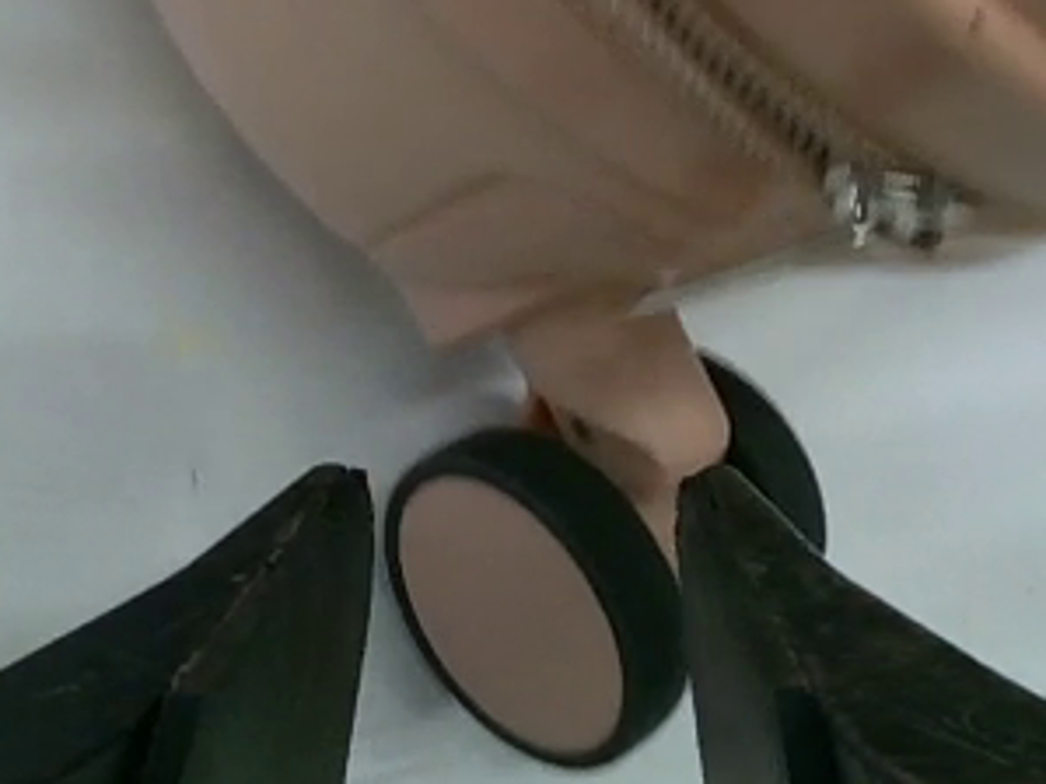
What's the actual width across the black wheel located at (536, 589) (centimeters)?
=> roughly 5.0 cm
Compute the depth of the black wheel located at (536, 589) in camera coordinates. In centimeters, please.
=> roughly 19.3 cm
